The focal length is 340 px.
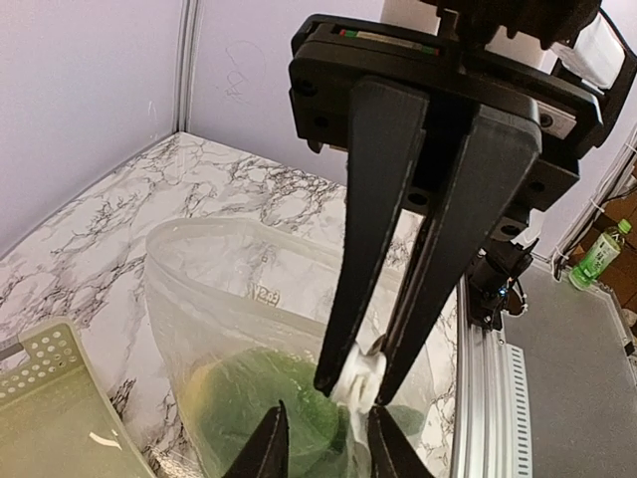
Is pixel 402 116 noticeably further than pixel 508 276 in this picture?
No

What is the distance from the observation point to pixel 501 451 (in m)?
0.347

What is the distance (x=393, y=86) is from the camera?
76 millimetres

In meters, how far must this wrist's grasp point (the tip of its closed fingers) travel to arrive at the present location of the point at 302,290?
0.392

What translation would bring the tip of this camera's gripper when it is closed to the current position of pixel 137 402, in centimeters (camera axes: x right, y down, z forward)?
(-20.6, 11.8, 20.9)

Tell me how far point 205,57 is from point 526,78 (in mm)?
789

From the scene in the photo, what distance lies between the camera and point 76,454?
0.232 meters

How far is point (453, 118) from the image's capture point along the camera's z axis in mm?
80

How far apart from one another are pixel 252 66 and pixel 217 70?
3.69 inches

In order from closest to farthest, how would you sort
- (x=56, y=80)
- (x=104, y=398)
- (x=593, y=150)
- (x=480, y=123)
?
(x=480, y=123), (x=104, y=398), (x=56, y=80), (x=593, y=150)

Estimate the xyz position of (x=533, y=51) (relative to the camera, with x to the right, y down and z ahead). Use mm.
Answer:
(63, -58, 76)

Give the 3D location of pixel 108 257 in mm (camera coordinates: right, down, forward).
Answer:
(-322, 17, 431)

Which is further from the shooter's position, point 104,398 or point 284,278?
point 284,278

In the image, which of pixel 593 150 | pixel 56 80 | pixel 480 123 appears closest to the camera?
pixel 480 123

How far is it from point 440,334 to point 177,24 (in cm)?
81.9

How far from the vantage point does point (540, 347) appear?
0.506m

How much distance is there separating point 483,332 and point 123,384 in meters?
0.527

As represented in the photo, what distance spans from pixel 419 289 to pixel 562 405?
1.849ft

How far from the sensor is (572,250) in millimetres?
683

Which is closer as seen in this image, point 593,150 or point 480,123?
point 480,123

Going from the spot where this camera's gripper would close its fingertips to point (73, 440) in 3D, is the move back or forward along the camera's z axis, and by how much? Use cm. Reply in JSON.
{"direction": "forward", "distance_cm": 14.8}

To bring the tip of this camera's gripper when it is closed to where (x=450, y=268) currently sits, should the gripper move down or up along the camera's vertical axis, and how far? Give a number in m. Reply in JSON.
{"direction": "up", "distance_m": 0.048}

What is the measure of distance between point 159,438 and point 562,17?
0.403 metres

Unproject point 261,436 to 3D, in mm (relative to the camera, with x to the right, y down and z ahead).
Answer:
(-16, 48, 74)

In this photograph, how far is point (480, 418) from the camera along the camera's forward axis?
38.2cm

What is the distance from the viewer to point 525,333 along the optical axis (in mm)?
524

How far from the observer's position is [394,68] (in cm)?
7.7
